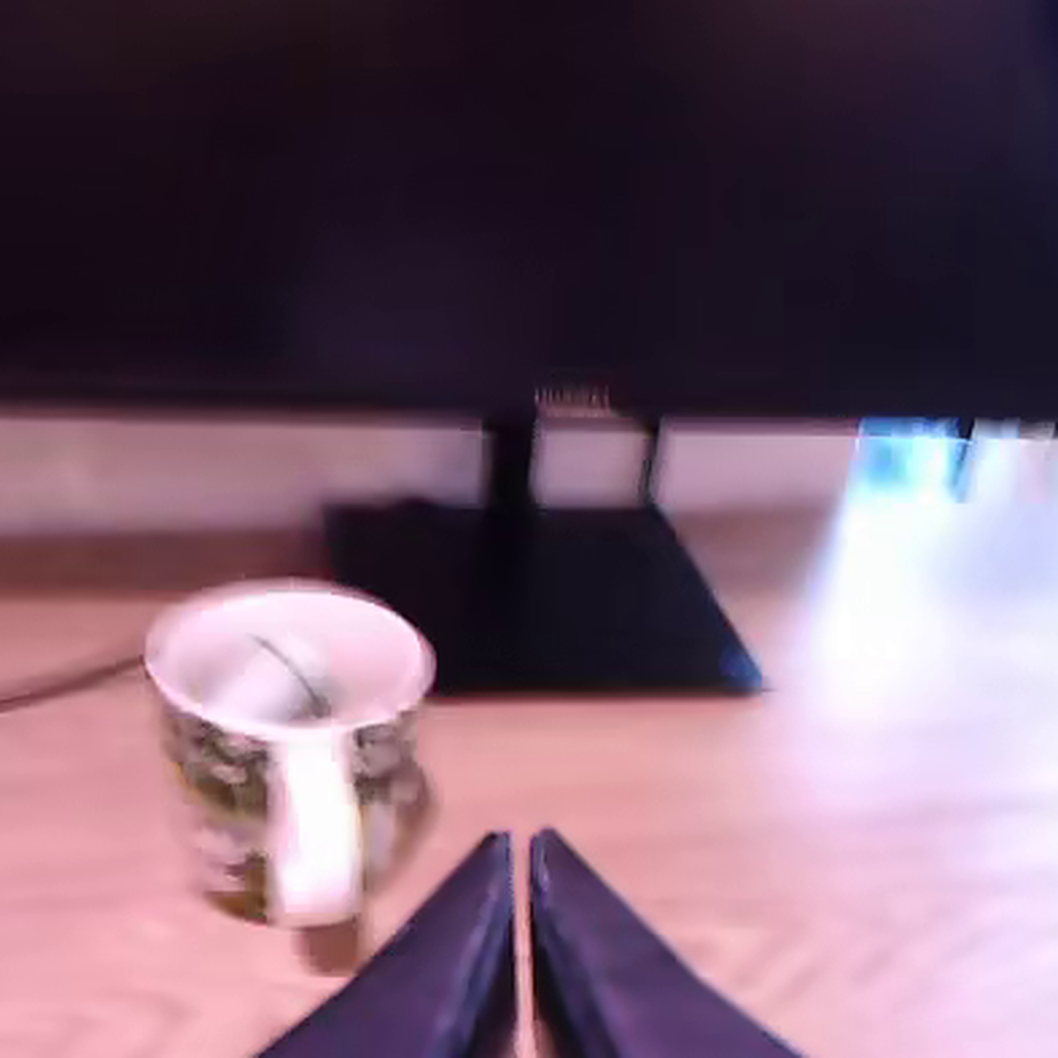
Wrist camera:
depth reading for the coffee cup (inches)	13.3
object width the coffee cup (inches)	2.8
